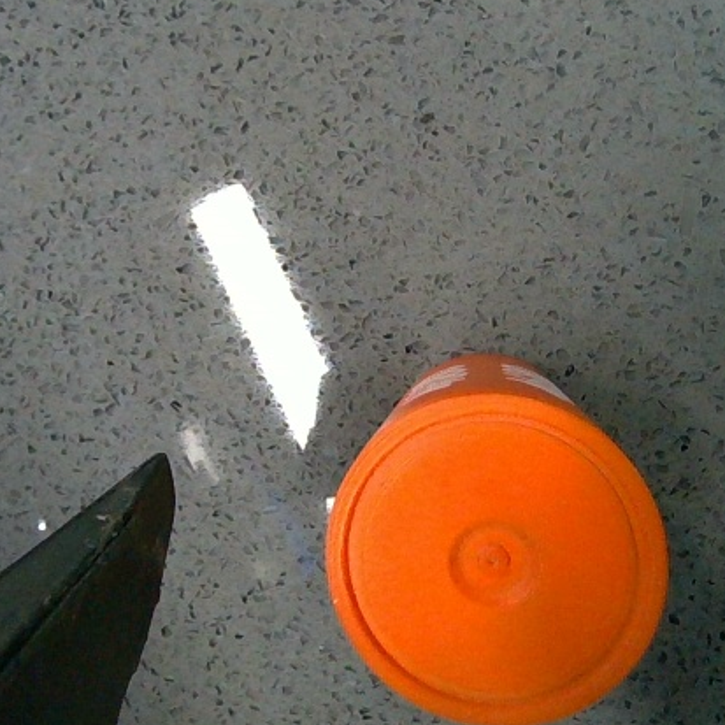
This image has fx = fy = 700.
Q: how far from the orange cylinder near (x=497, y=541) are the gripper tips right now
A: 1.3 cm
